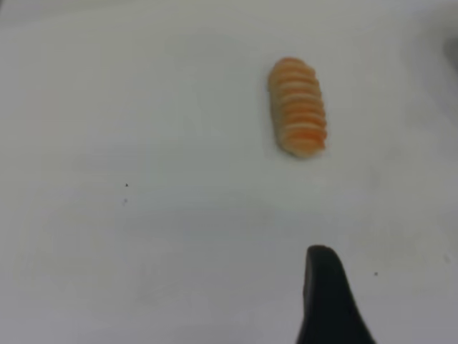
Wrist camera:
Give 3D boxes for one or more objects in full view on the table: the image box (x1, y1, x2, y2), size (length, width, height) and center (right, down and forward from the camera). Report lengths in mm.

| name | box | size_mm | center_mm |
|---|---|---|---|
| orange ridged bread roll | [268, 57, 327, 158] | [139, 61, 40] | [85, -81, 557] |

